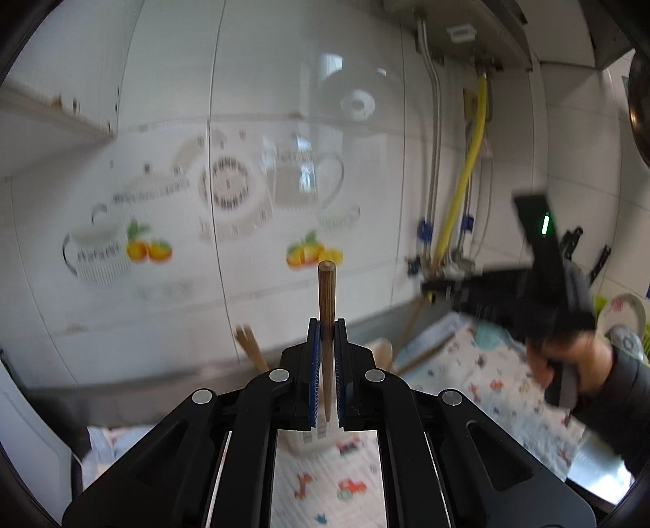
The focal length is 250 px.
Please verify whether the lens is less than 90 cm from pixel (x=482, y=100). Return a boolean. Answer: true
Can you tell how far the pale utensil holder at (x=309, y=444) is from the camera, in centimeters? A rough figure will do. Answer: about 30 cm
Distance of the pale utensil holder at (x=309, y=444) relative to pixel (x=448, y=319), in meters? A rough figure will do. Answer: about 0.51 m
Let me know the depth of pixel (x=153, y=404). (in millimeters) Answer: about 290 mm
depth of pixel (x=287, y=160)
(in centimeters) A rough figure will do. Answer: about 32 cm
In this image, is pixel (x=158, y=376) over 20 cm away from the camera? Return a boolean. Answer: true
